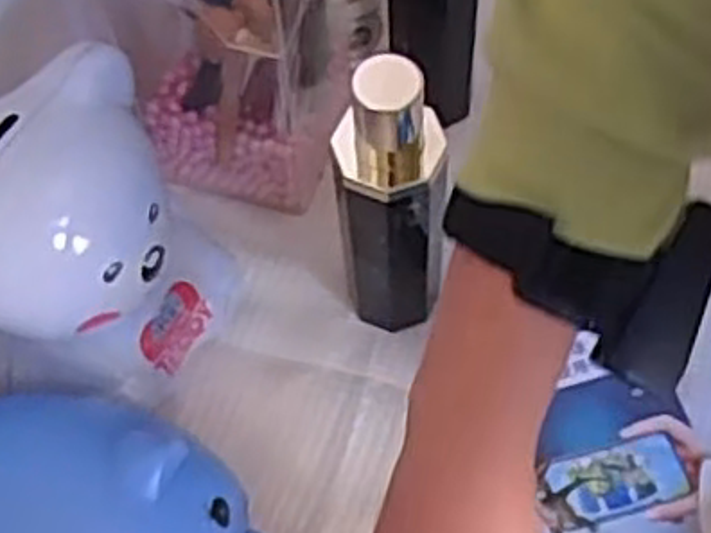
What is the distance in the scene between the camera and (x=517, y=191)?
37.4cm

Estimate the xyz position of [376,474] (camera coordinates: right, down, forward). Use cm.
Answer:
(1.0, 9.9, 56.2)

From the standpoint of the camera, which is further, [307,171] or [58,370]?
[307,171]

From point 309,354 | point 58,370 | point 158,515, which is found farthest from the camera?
point 309,354

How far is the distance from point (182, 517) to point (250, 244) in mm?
199

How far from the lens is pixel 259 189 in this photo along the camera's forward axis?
628 millimetres

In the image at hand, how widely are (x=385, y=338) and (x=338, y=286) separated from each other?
0.123 ft

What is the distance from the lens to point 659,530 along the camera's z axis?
0.534 meters

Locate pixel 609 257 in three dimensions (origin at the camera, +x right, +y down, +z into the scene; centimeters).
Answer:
(8.3, -0.3, 38.2)

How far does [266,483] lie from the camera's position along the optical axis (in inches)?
22.10

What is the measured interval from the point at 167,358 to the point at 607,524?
0.216 metres

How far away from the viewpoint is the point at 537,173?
36.9 centimetres

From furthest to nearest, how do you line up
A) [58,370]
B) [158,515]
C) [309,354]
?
[309,354], [58,370], [158,515]

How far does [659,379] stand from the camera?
0.418 m

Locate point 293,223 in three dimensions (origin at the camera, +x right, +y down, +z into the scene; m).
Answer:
(-0.033, -0.023, 0.627)

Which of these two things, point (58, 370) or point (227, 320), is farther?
point (227, 320)

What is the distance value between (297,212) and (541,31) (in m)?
0.295

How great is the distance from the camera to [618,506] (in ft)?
1.774

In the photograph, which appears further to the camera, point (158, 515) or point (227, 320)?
point (227, 320)

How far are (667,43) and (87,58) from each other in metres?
0.250

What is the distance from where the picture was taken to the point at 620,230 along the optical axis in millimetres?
376

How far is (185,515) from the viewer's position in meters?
0.455

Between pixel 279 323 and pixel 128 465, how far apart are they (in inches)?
6.39
